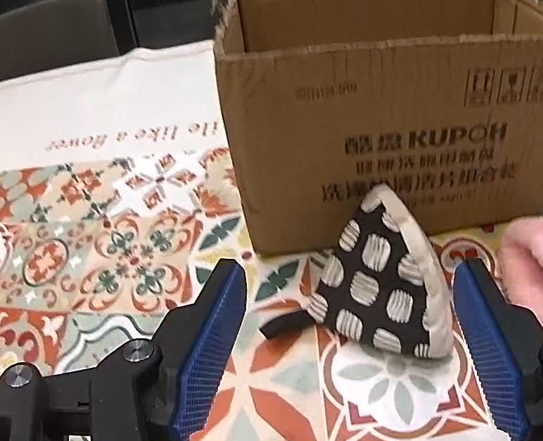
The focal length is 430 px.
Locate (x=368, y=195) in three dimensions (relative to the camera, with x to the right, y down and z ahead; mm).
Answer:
(58, -15, 258)

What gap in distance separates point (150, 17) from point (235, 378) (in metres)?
3.363

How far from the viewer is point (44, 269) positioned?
33.8 centimetres

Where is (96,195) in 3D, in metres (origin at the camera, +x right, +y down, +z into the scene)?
(-0.172, -0.020, 0.400)

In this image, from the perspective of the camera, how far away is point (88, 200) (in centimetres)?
39.7

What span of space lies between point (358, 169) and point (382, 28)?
0.155 metres

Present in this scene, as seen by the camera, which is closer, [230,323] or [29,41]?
[230,323]

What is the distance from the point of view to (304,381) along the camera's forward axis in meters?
0.243

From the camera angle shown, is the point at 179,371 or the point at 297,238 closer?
the point at 179,371

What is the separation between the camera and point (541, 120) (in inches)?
8.97

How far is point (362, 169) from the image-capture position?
0.838 ft

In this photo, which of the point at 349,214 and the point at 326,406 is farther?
the point at 349,214

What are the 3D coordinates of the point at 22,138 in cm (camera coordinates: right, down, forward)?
(-34.2, -9.4, 51.1)

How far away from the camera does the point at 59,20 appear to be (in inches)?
26.52

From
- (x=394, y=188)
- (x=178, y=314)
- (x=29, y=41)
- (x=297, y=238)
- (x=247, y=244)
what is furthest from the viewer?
(x=29, y=41)

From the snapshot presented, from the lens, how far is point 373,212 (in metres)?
0.244

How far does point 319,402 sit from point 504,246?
15.5cm

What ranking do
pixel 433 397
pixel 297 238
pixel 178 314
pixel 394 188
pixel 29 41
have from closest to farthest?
pixel 178 314
pixel 433 397
pixel 394 188
pixel 297 238
pixel 29 41

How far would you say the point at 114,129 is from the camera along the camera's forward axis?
0.485 meters

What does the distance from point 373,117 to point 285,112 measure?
49mm

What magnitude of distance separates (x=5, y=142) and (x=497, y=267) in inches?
23.51

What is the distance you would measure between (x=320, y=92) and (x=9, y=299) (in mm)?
302

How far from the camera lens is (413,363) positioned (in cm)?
23.9
